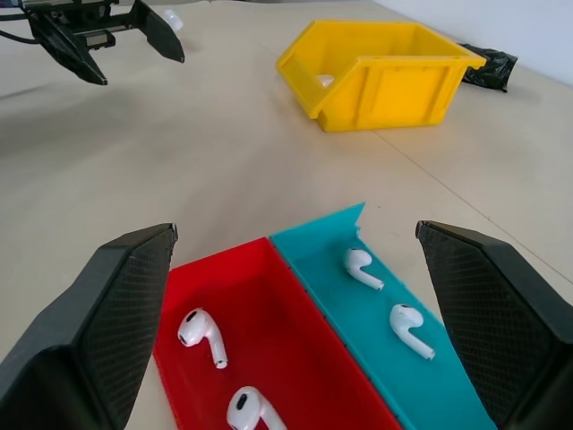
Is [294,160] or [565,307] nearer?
[565,307]

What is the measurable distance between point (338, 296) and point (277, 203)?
0.102 meters

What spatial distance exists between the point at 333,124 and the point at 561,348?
13.95 inches

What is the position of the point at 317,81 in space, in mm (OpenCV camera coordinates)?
(39, -145, 380)

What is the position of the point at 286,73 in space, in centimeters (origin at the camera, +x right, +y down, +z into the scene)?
(0.6, -17.3, 42.9)

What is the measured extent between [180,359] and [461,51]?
1.398 feet

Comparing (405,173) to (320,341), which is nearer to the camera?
(320,341)

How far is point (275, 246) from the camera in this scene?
21.5cm

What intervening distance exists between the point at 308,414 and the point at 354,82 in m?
0.294

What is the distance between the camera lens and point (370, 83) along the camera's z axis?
0.352m

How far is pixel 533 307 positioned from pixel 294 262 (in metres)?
0.196

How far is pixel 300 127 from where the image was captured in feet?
1.340

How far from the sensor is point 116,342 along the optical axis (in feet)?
0.214

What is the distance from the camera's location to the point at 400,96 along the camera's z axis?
375 millimetres

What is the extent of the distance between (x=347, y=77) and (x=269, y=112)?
11.8 cm

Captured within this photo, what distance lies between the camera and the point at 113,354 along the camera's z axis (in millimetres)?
64

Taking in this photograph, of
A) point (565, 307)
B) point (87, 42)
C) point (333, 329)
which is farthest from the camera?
point (87, 42)

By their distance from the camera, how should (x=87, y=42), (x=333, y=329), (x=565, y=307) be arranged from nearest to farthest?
(x=565, y=307), (x=333, y=329), (x=87, y=42)

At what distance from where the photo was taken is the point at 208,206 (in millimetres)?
293

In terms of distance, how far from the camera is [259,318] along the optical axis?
224mm

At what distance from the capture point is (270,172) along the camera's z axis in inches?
13.34

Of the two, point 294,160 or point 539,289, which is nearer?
point 539,289

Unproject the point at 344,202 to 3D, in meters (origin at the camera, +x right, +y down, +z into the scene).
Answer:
(0.057, -0.012, 0.319)
